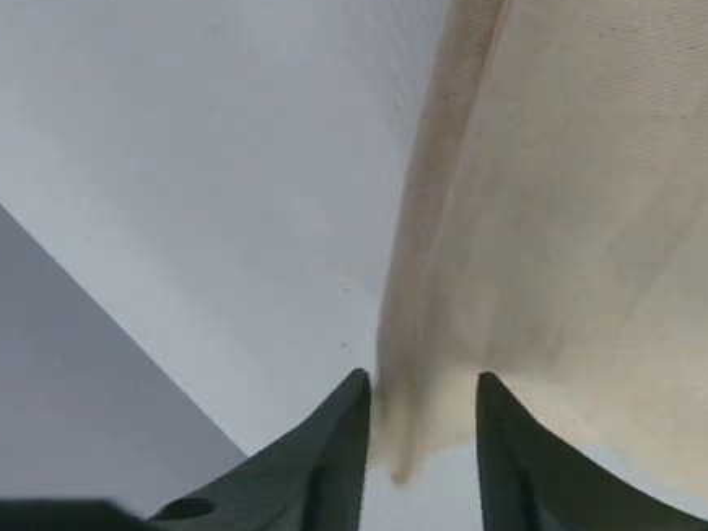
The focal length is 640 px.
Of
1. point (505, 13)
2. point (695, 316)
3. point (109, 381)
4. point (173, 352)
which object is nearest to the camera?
point (505, 13)

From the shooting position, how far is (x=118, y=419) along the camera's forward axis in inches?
13.35

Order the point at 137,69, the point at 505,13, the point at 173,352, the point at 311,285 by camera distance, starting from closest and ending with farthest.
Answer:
the point at 505,13 < the point at 137,69 < the point at 311,285 < the point at 173,352

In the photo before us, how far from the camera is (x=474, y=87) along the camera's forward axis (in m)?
0.135

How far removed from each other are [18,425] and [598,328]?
10.43 inches

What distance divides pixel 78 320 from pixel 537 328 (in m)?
0.229

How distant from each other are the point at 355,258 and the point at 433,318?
41 mm

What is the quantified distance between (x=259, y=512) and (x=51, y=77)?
0.589 ft

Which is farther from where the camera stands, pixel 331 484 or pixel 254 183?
pixel 254 183

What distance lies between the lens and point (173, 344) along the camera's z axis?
0.947ft

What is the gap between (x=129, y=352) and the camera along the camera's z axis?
0.315m

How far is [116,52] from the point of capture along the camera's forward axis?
0.186 m

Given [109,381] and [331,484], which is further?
[109,381]

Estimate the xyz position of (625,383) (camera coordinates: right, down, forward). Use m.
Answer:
(0.079, 0.034, 0.175)

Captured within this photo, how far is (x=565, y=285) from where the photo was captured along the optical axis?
0.160 m

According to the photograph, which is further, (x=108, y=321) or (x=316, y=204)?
(x=108, y=321)

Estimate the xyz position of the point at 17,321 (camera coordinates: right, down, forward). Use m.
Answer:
(-0.155, 0.026, 0.310)

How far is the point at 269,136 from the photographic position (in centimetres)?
18.1

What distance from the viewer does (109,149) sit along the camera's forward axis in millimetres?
216

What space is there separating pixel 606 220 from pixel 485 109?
0.039 m

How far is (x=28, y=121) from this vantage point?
22.5cm

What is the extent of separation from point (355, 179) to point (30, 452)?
226mm

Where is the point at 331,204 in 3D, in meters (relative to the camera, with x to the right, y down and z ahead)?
(-0.006, -0.018, 0.188)
